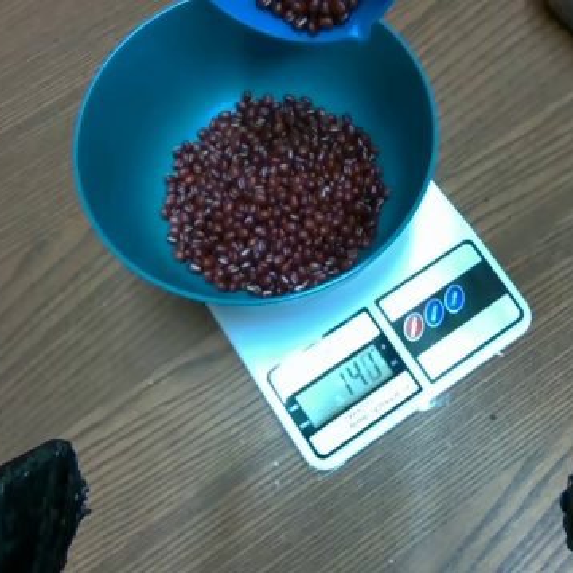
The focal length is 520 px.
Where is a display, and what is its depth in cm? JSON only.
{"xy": [362, 373], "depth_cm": 28.9}
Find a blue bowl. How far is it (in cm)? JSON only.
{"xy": [179, 72], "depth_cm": 28.3}
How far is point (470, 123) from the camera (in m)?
0.351
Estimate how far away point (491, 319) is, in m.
0.296
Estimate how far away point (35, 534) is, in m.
0.082
